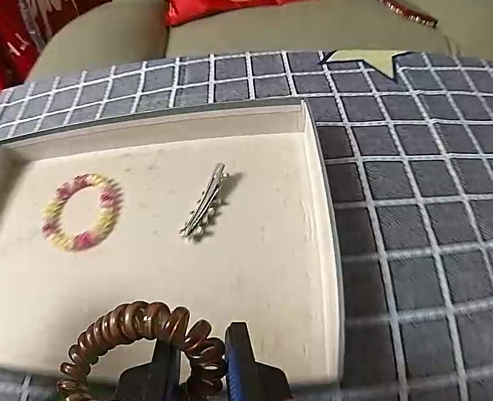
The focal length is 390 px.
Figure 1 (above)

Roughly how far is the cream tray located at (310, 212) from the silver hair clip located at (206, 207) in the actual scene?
The cream tray located at (310, 212) and the silver hair clip located at (206, 207) are 7.3 cm apart.
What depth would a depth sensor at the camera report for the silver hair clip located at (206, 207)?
Looking through the camera, the silver hair clip located at (206, 207) is about 27.0 cm away.
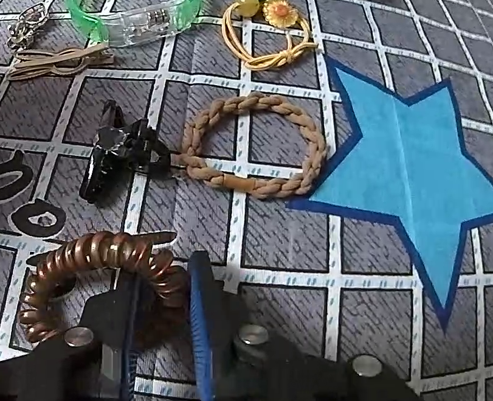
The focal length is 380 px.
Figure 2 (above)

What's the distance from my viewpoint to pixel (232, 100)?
From where the picture was taken, pixel (232, 100) is about 15.7 cm away.
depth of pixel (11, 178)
The range from the camera to pixel (11, 178) is 13.1 cm.
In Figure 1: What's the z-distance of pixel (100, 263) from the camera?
Judging by eye, pixel (100, 263) is 25.5 cm from the camera.
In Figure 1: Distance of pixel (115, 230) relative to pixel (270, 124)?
The distance from pixel (270, 124) to pixel (115, 230) is 14.8 cm.
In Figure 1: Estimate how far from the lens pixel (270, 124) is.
Relative to the camera, pixel (270, 124) sits at a depth of 31.5 cm.
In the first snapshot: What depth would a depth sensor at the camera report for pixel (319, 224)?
The depth at pixel (319, 224) is 25.6 cm.
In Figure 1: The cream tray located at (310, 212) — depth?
The picture puts the cream tray located at (310, 212) at a depth of 26.8 cm.
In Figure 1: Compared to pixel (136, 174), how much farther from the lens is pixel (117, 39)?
The distance from the camera to pixel (117, 39) minus the distance to pixel (136, 174) comes out to 32.4 cm.
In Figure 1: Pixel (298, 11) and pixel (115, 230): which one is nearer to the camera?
Of pixel (298, 11) and pixel (115, 230), nearest the camera position is pixel (115, 230).
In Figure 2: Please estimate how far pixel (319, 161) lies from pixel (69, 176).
Straight-line distance, pixel (319, 161) to pixel (69, 176): 10.0 cm.
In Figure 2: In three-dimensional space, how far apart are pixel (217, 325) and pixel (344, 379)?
Straight-line distance, pixel (217, 325) to pixel (344, 379): 3.3 cm.
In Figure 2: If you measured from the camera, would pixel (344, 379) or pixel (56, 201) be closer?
In the comparison between pixel (344, 379) and pixel (56, 201), the closer to the camera is pixel (344, 379).
